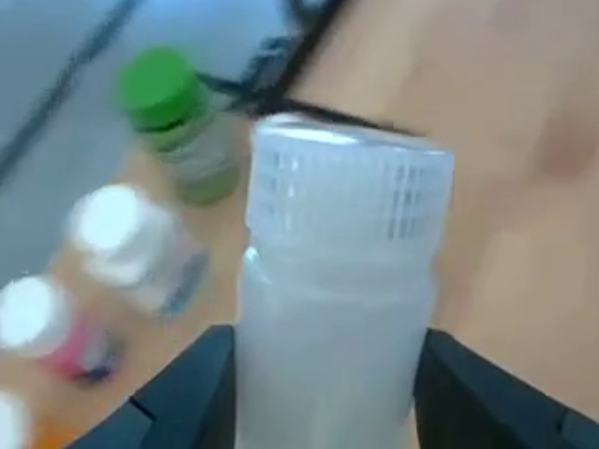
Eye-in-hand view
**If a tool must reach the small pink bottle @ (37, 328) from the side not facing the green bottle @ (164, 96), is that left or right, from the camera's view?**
left

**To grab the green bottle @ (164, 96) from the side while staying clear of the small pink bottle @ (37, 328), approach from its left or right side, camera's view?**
right

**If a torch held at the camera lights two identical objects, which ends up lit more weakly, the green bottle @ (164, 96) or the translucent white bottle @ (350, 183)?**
the green bottle

